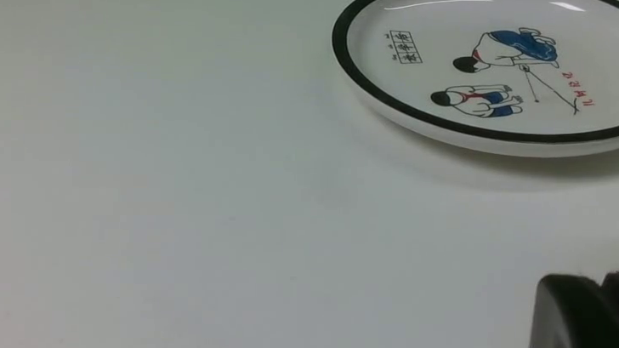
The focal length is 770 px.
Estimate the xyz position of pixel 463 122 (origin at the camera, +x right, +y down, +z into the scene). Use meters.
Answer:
(0.077, -0.026, 0.385)

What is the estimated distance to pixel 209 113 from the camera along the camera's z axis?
1.309ft

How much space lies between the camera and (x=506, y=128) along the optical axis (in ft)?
1.252

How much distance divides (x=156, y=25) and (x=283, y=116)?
13.2cm

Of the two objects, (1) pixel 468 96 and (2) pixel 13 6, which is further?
(2) pixel 13 6

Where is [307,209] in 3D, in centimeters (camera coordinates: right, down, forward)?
(-0.1, 1.6, 33.9)

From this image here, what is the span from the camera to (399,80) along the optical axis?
0.414 metres

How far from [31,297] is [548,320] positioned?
23.4 cm

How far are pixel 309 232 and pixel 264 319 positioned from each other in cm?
5.1

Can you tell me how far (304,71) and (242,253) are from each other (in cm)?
15.2

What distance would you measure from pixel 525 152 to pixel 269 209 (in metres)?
0.116

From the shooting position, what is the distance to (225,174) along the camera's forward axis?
0.358 metres

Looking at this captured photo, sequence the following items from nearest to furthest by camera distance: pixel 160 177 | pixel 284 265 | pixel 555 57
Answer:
1. pixel 284 265
2. pixel 160 177
3. pixel 555 57

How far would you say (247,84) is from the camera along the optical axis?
0.422 meters

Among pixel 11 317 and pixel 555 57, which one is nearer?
pixel 11 317

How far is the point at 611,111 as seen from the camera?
39.0cm

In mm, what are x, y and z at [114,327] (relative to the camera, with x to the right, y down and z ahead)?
(-72, 56, 285)

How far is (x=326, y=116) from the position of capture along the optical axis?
0.398 m

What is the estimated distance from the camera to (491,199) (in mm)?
345

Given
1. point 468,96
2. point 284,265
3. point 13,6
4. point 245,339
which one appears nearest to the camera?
point 245,339

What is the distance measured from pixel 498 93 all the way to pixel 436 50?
5.2cm

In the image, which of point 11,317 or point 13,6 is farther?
point 13,6

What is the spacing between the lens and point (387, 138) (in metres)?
0.383
